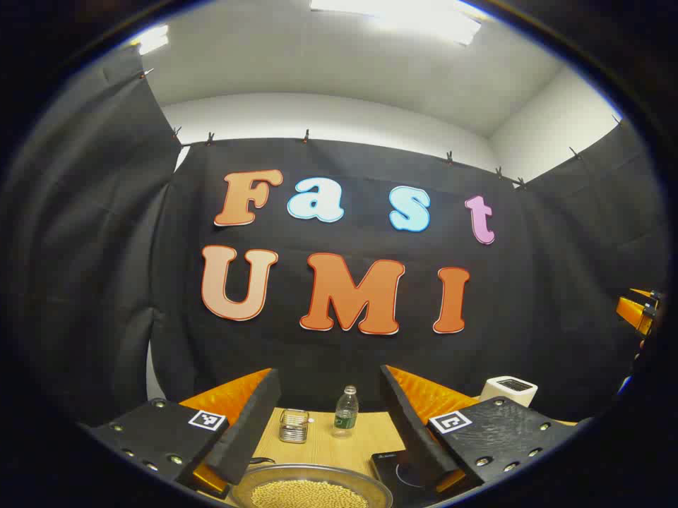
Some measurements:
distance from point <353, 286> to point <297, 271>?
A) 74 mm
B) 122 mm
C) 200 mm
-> C)
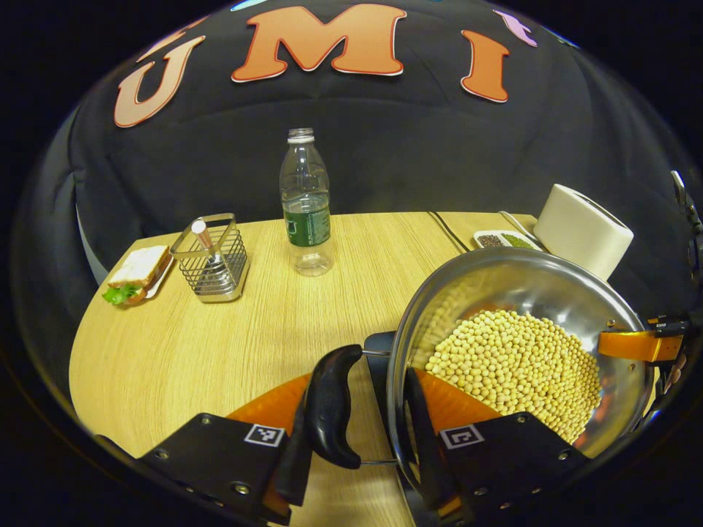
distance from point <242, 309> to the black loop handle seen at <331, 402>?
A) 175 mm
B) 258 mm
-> B)
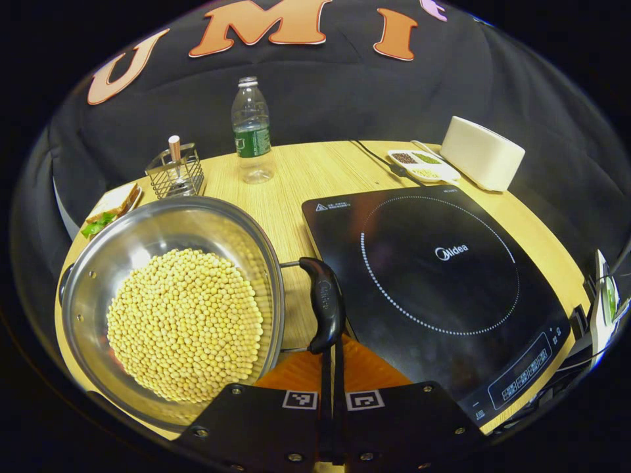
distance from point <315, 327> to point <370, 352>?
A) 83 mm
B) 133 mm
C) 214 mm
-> A)
